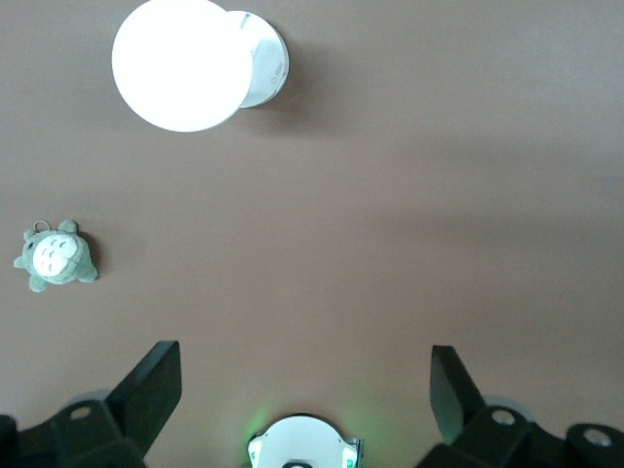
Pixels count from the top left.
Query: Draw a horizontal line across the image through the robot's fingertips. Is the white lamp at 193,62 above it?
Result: yes
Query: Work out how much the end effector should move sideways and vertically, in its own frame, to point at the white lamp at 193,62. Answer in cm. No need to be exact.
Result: left by 11 centimeters; up by 17 centimeters
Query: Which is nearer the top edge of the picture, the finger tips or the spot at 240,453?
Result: the finger tips
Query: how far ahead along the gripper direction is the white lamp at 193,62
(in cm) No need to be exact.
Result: 21 centimeters
